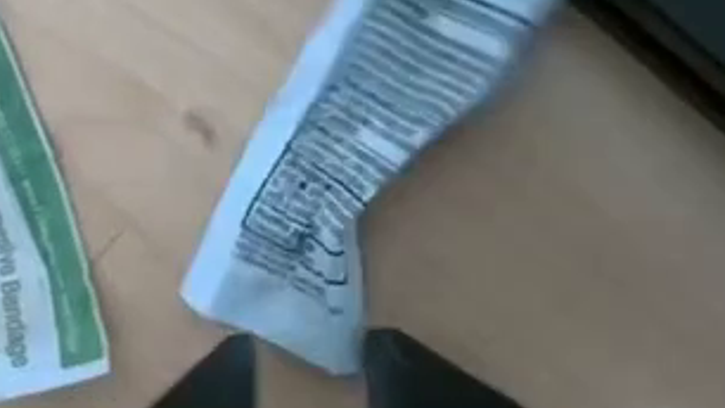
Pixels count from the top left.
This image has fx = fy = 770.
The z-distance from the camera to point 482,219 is 4 inches.
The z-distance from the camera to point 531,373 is 4 inches.
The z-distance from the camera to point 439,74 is 4 inches.
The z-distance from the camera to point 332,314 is 4 inches.
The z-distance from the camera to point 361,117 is 4 inches.
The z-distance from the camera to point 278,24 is 4 inches.
